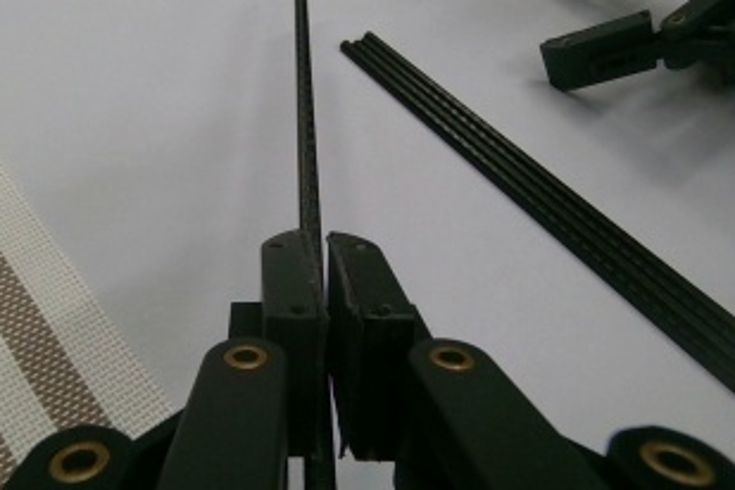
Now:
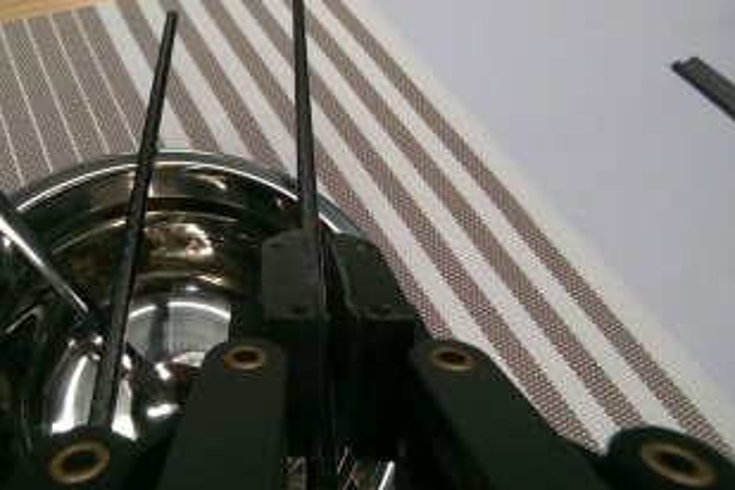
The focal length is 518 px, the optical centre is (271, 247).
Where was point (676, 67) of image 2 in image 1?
[345, 48]
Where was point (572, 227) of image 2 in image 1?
[134, 342]
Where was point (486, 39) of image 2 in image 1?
[70, 38]
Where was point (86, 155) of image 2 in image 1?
out of view
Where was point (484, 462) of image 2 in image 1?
on the gripper
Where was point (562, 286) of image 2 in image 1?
hidden
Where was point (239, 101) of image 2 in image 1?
out of view
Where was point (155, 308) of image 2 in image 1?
out of view
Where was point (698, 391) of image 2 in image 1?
out of view
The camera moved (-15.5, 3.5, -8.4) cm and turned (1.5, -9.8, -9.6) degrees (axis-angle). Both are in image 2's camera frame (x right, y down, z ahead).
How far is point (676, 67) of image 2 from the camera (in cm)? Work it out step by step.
In image 1: (345, 48)
Lens distortion: small
Without the rotation = (345, 48) rotated by (-1.5, 9.8, 9.6) degrees = (470, 78)
Disparity in x = 470 - 676 = -206 px
Pixels from centre = 470 - 271 = 199 px
Depth = (focal length * move right - pixels from centre * move ahead) / disparity = (518 * (-15.5) - 199 * (-8.4)) / (-206) = (-8029 - (-1671.6)) / (-206) = -6357.4 / (-206) = 30.9 cm
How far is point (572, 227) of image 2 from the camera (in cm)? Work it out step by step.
In image 1: (134, 342)
Lens distortion: small
Without the rotation = (134, 342) rotated by (-1.5, 9.8, 9.6) degrees = (210, 336)
Disparity in x = 210 - 572 = -362 px
Pixels from centre = 210 - 271 = -61 px
Depth = (focal length * move right - pixels from centre * move ahead) / disparity = (518 * (-15.5) - (-61) * (-8.4)) / (-362) = (-8029 - 512.4) / (-362) = -8541.4 / (-362) = 23.6 cm
